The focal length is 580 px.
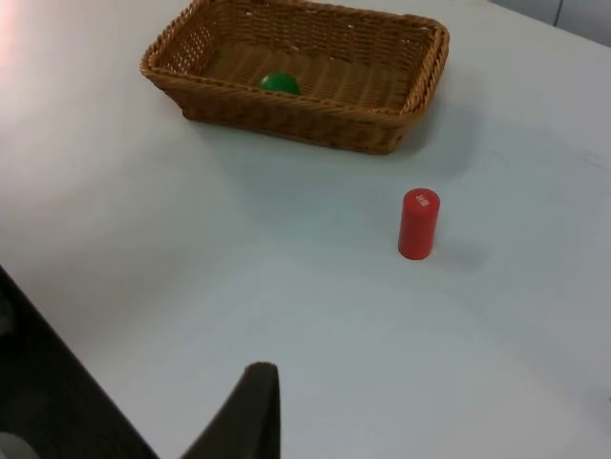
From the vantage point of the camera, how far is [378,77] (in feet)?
2.17

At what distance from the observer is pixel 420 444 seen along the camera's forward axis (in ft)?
1.31

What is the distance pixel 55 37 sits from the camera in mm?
764

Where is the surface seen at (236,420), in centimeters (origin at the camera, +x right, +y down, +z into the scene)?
(-1.0, 2.7, 9.0)

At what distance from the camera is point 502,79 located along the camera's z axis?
2.185ft

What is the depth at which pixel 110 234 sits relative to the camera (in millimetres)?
535

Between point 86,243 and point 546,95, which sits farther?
point 546,95

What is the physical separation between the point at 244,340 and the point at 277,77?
0.29 meters

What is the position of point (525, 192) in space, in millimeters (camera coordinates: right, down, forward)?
(207, -50, 549)

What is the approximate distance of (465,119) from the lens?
0.62 metres

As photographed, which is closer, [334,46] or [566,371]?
[566,371]

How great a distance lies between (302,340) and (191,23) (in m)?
0.40

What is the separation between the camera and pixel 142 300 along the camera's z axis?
1.592 ft

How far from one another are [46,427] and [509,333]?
39.84 inches

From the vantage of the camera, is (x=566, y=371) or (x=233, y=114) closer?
(x=566, y=371)

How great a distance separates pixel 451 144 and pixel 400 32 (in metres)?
0.15

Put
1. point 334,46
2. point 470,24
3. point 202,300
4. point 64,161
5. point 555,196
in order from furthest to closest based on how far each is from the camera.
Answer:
point 470,24 > point 334,46 > point 64,161 > point 555,196 > point 202,300

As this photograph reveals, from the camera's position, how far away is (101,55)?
28.81 inches

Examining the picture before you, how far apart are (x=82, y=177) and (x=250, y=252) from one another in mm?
204

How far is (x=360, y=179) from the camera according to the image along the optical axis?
56.9cm

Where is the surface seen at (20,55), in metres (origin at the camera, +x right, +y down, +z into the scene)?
(-0.357, -0.240, 0.739)

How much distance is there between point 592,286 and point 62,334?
0.43 meters

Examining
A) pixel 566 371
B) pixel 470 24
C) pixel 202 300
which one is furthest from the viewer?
pixel 470 24
